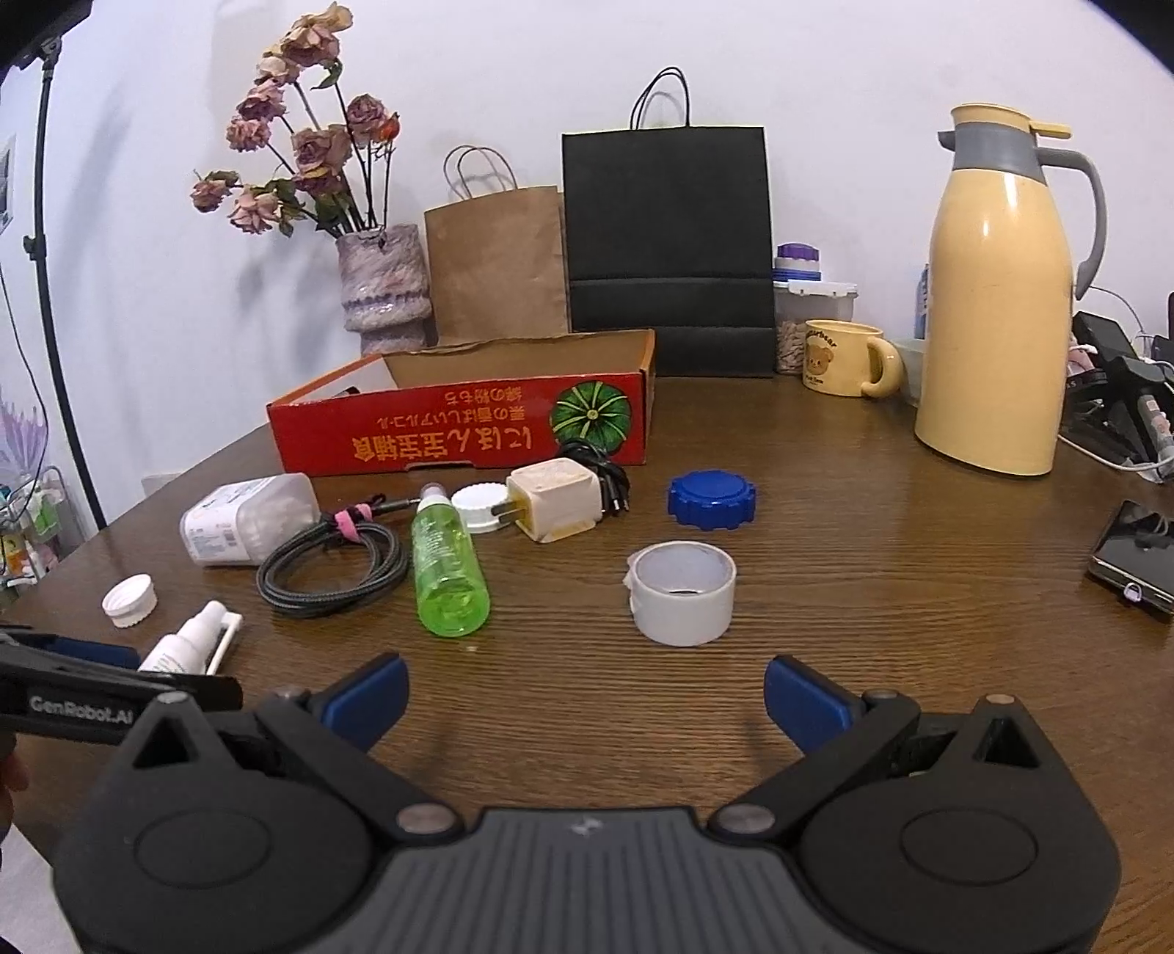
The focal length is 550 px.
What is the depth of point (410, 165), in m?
0.670
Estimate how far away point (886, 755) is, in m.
0.071
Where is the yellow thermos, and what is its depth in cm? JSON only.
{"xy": [999, 294], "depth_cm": 29.8}
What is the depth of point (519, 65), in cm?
57.4
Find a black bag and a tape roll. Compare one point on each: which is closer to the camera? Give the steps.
Black bag: at (668, 250), depth ≈ 59.3 cm
Tape roll: at (683, 602), depth ≈ 21.2 cm
Comparison: 21.2 < 59.3
Closer to the camera: tape roll
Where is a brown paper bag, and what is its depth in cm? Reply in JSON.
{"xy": [500, 265], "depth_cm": 67.5}
